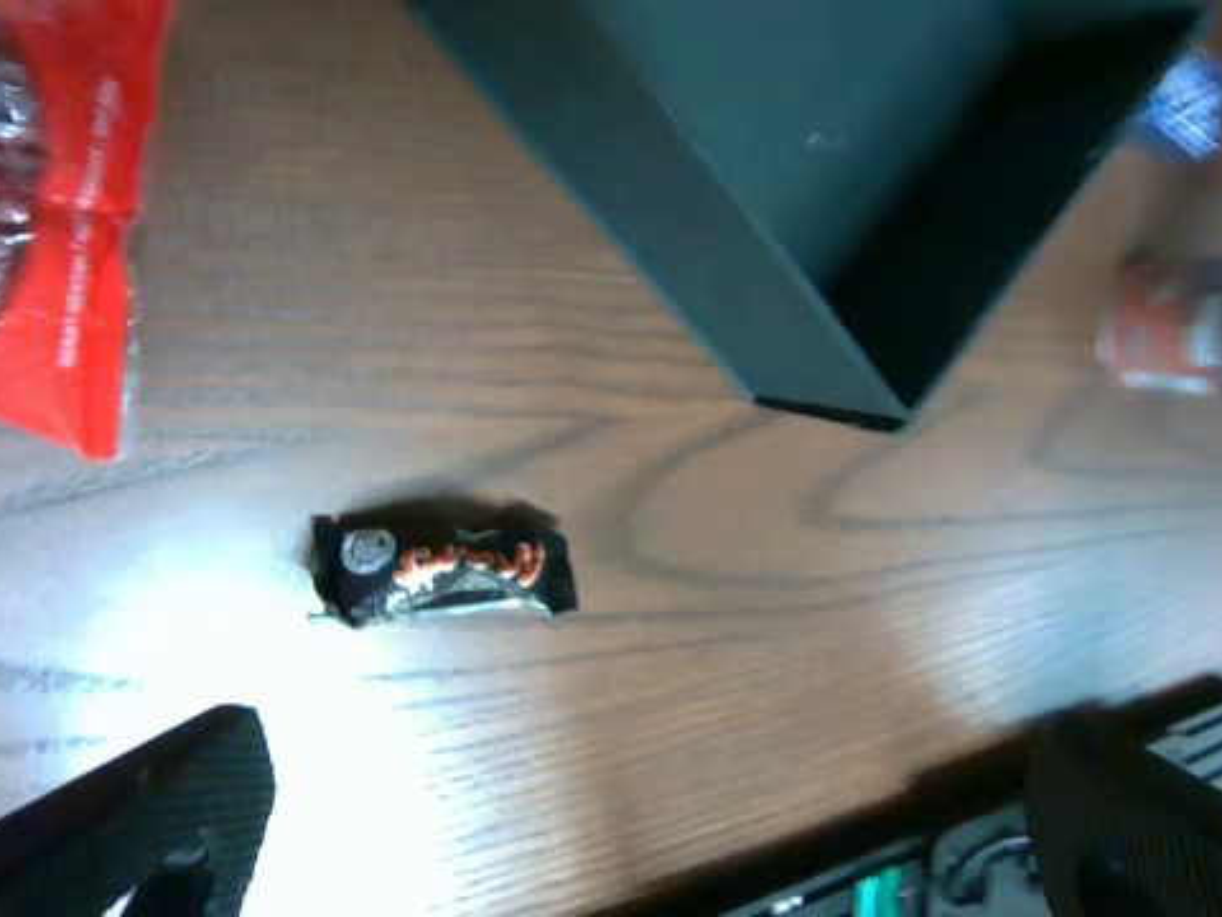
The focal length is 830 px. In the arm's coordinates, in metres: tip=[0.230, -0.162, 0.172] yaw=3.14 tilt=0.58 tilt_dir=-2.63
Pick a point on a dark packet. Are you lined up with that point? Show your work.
Dark packet: pixel (400, 569)
Going straight down, the gripper lands at: (341, 471)
Gap right in the picture ~ 0.011 m
Gap up in the picture ~ -0.026 m
Picture right, in the arm's axes = (cos(yaw), sin(yaw)) = (cos(3.14), sin(3.14)) = (-1.000, 0.002)
Picture up, in the arm's axes = (-sin(yaw), cos(yaw)) = (-0.002, -1.000)
Move = gap right * picture right + gap up * picture up = 0.011 * (-1.000, 0.002) + (-0.026) * (-0.002, -1.000) = (-0.011, 0.026) m
Goal = tip + move = (0.230, -0.162) + (-0.011, 0.026) = (0.219, -0.136) m
Distance to move = sqrt((-0.011)**2 + 0.026**2) = 0.028 m
Lined up (within 0.02 m)? 0.028 >= 0.02, so no
